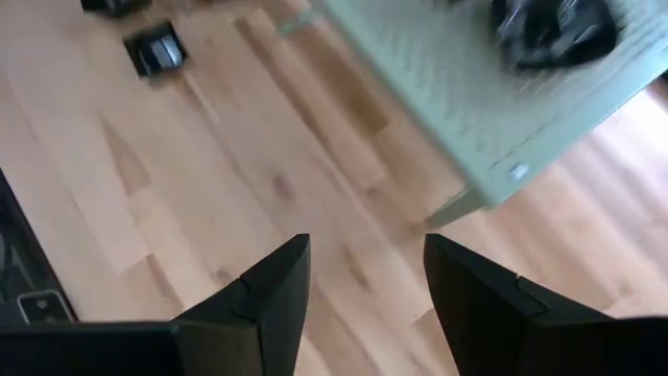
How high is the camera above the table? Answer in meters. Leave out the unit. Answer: 0.376
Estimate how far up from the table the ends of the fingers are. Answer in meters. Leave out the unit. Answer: 0.266
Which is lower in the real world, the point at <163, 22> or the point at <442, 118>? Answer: point at <163, 22>
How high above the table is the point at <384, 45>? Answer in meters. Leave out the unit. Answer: 0.151
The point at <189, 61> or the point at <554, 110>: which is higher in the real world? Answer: point at <554, 110>
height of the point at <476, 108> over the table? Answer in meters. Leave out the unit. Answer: 0.152
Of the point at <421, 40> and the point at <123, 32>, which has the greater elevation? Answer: point at <421, 40>
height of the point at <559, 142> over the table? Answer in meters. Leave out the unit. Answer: 0.151
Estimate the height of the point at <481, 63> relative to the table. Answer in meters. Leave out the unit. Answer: 0.151
